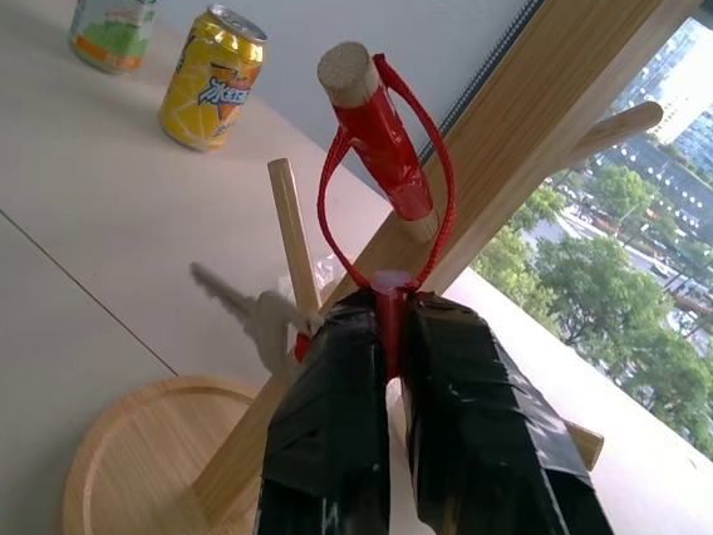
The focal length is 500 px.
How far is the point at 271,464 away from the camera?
6.1cm

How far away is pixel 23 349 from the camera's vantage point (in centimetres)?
22.4

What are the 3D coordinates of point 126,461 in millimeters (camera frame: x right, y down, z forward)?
(-96, 81, 203)

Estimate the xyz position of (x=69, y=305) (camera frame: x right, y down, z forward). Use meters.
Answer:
(-0.152, 0.020, 0.255)

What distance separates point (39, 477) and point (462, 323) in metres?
0.196

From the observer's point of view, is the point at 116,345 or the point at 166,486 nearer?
the point at 166,486

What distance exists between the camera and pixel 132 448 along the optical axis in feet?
0.684

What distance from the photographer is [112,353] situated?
0.819 ft

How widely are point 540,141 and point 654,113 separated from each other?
5.8 cm

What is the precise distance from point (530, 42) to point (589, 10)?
0.014 m

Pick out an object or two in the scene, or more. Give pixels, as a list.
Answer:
- key (244, 310)
- red keychain (448, 189)

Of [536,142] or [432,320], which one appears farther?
[536,142]

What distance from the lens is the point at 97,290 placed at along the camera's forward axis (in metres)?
0.271

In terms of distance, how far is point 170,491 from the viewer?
203 millimetres

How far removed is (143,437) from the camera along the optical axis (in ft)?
0.704

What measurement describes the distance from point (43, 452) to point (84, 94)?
326 mm

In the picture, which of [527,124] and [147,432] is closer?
[527,124]

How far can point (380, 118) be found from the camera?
9.2 cm
